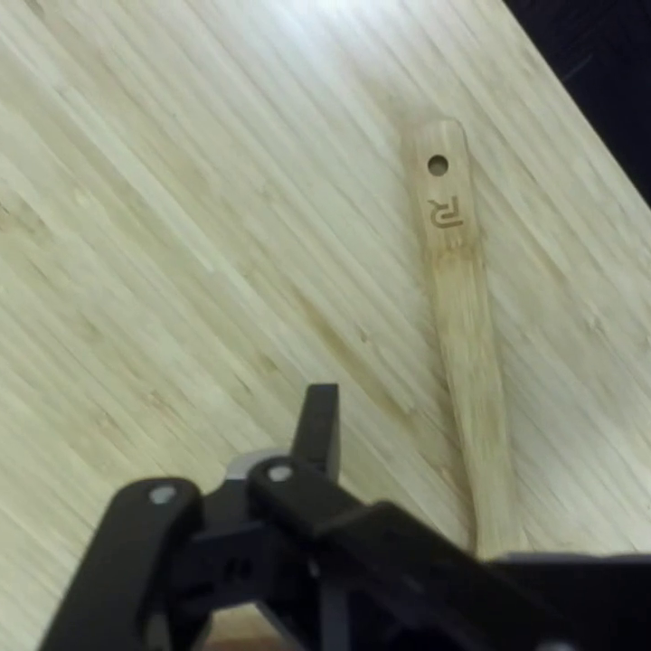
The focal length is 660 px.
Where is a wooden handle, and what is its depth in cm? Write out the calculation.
Pixel: (438, 173)
Edge pixels: (439, 343), (494, 334)
Apparent size = √((494 - 439)² + (343 - 334)²) = 56 px
Physical size ≈ 2.2 cm
Distance = focal length × physical size / apparent size = 660 × 2.2 / 56 = 25.9 cm
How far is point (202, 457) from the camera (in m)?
0.29
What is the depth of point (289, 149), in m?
0.26
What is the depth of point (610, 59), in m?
1.04
